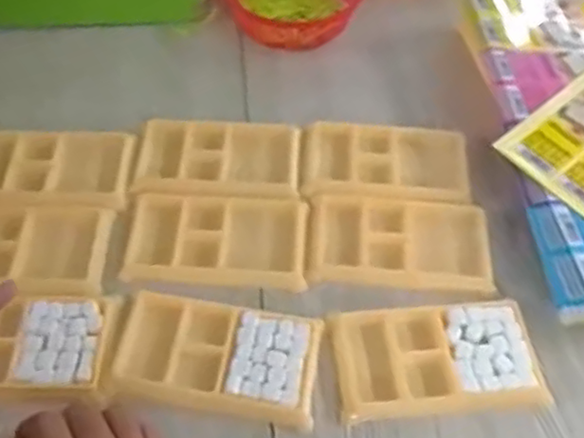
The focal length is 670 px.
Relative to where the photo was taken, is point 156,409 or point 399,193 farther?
point 399,193

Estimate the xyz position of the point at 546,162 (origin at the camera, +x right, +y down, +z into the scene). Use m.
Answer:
(0.191, -0.042, 0.509)

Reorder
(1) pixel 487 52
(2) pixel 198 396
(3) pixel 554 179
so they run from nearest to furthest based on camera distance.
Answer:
(2) pixel 198 396
(3) pixel 554 179
(1) pixel 487 52

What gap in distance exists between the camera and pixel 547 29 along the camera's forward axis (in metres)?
0.60

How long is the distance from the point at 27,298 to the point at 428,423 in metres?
0.28

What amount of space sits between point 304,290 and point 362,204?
8.7cm

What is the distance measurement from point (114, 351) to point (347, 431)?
0.17 metres

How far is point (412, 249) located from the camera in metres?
0.52

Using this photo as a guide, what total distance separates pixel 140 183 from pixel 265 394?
19.9 cm

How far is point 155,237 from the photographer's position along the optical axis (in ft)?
1.64

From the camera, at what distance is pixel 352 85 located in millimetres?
657

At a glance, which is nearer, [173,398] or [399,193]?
[173,398]

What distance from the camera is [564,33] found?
1.972ft

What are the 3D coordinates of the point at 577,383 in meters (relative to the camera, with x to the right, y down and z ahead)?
(0.189, 0.109, 0.451)

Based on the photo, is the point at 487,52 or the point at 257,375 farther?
the point at 487,52

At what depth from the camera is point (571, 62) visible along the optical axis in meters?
0.58

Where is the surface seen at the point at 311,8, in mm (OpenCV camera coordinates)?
(18, -198, 632)

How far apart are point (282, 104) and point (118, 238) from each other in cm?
22.7

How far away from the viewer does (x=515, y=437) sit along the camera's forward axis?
1.390ft

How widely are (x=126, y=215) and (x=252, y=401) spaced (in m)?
0.19

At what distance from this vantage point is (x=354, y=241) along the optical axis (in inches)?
20.02

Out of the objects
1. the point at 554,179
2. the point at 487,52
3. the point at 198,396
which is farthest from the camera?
the point at 487,52

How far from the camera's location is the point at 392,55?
25.45 inches
